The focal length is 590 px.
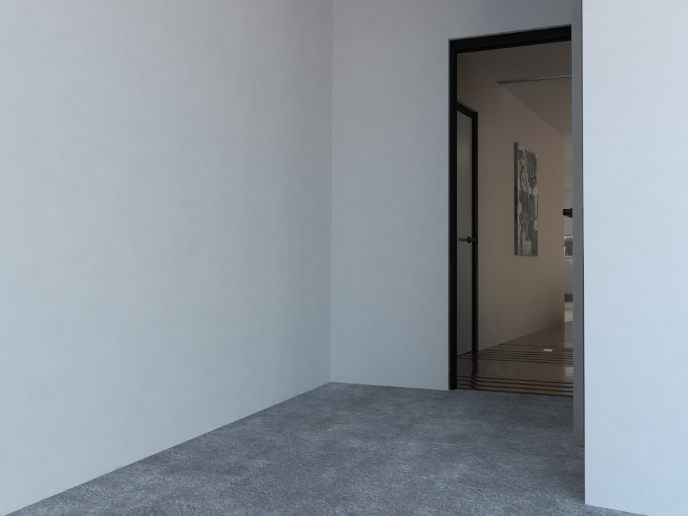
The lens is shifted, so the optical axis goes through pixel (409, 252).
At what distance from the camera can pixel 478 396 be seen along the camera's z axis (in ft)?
10.9

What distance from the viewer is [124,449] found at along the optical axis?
7.03 feet

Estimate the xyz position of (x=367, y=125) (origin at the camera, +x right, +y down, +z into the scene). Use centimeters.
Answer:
(-26, -79, 369)

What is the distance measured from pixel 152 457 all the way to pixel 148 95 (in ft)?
4.53

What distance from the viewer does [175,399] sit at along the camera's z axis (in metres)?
2.40

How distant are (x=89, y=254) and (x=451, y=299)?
2.04 m

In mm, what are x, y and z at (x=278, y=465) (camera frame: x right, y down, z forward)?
(-478, 779, 2159)

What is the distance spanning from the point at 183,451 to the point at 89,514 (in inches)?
23.5

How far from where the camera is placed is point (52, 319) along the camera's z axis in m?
1.87

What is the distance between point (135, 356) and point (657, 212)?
1.87m

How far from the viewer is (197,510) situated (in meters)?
1.76

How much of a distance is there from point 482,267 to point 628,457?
3.51 metres

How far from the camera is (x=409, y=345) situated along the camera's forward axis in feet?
11.7

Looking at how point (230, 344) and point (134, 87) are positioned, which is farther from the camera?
point (230, 344)

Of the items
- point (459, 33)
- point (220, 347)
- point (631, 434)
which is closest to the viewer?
point (631, 434)

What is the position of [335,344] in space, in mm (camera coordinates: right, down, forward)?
(-463, 581, 3726)

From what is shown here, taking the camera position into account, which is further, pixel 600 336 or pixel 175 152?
pixel 175 152

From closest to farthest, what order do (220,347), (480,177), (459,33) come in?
(220,347), (459,33), (480,177)

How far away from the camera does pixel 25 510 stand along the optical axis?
1748mm

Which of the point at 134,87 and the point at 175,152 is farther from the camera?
the point at 175,152

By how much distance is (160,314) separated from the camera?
91.3 inches

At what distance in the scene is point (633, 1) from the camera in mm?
1783

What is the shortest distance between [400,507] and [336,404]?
1375mm
